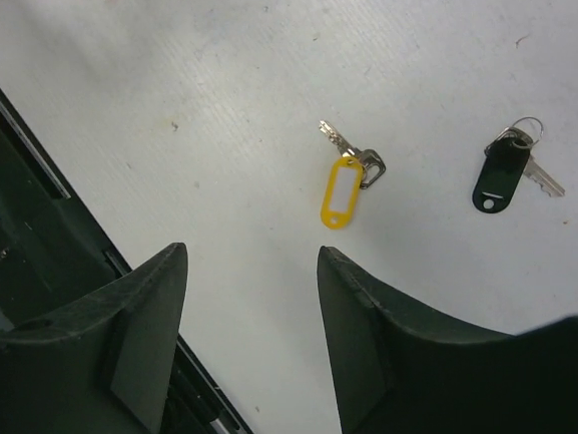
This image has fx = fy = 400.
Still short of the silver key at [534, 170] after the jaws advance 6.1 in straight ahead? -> no
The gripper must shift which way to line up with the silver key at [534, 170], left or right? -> right
